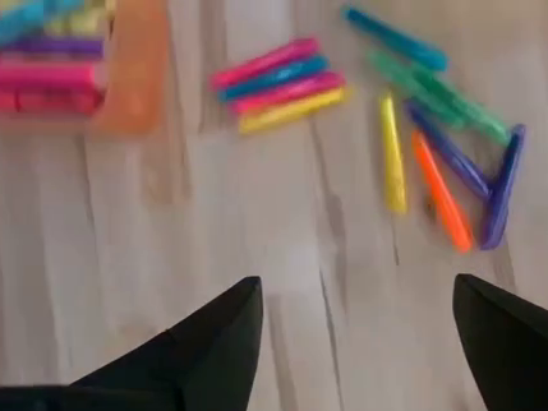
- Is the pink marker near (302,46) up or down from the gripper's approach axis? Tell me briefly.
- Go up.
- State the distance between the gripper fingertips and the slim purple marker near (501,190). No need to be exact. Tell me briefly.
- About 0.20m straight-line.
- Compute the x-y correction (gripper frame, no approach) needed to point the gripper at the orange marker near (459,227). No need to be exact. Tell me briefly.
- Shift 0.08m right and 0.04m down.
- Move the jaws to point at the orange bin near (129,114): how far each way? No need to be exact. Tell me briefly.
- The move is 0.15m left and 0.03m up.
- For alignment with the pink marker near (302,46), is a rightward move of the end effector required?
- Nope
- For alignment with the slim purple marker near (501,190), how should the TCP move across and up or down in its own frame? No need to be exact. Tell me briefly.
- Shift 0.11m right and 0.02m down.
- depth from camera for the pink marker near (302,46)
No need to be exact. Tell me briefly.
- Estimated at 0.30m.
